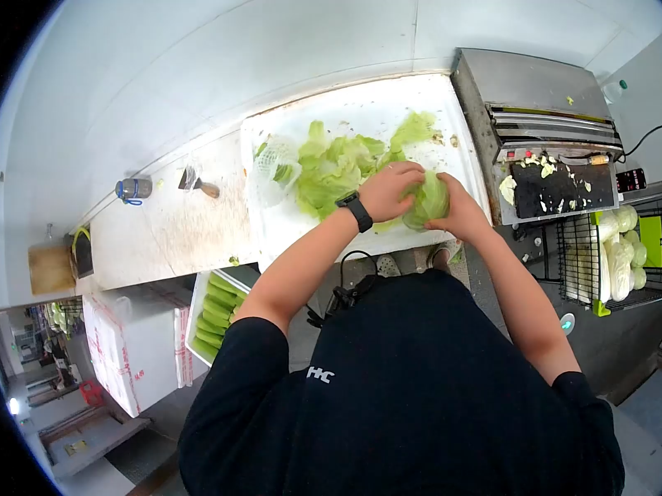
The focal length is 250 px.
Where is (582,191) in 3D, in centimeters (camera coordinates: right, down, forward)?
(63.8, -15.1, 39.3)

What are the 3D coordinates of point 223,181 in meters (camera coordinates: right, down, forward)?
(-0.348, -0.212, 0.741)

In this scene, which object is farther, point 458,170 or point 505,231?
point 505,231

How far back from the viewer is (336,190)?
58.4 cm

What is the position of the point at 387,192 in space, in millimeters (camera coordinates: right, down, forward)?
(95, -94, 416)

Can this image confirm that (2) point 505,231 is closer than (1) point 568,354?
No

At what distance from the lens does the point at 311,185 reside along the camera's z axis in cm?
59.8

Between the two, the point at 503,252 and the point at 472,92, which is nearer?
the point at 503,252

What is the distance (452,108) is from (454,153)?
125 millimetres

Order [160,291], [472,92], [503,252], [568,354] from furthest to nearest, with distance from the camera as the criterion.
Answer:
1. [160,291]
2. [472,92]
3. [503,252]
4. [568,354]

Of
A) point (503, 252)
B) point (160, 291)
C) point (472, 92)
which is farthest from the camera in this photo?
point (160, 291)

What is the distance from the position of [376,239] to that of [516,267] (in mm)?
336

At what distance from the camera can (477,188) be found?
1.721 ft

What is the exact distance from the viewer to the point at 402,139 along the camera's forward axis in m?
0.569

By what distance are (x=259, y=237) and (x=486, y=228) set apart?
1.790ft

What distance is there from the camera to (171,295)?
123.4cm

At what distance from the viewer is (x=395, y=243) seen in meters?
0.572

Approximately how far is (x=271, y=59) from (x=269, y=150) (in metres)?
0.309

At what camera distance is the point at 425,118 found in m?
0.555

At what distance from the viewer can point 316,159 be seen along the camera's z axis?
0.593 m

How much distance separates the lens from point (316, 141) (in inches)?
23.91

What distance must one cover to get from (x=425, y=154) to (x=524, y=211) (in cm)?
28.0

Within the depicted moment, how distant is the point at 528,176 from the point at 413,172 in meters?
0.299
